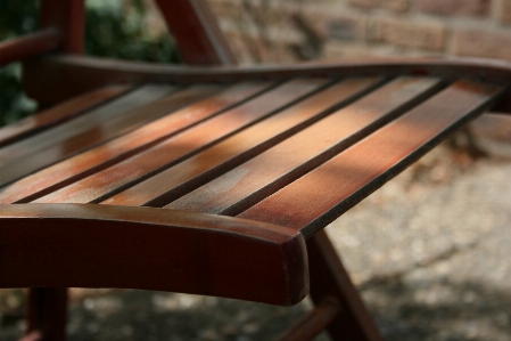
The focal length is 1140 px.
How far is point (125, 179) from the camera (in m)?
1.59
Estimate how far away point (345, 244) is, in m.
2.75
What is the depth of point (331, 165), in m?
1.55
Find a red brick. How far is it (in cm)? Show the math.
Position in the image: (409, 34)
Endpoints: (368, 30), (444, 38)
Span in the image = √((444 - 368)² + (38 - 30)²) = 76 px
True span ≈ 20.5 cm
Distance = focal length · true span / span in the image = 1140 · 20.5 / 76 = 307.5 cm
